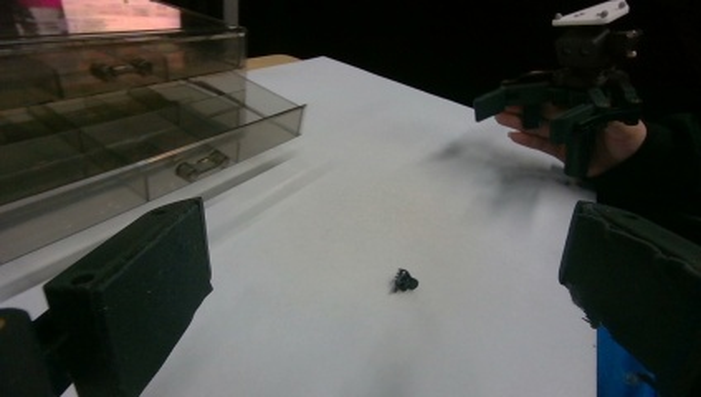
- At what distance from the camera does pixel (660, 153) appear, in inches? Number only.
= 14.1
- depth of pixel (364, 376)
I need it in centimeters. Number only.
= 18.3
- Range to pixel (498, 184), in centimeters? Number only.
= 38.6
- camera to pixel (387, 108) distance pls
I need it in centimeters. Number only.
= 51.4
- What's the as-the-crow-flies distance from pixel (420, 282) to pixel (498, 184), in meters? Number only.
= 0.193
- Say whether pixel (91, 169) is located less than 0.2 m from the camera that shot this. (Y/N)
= N
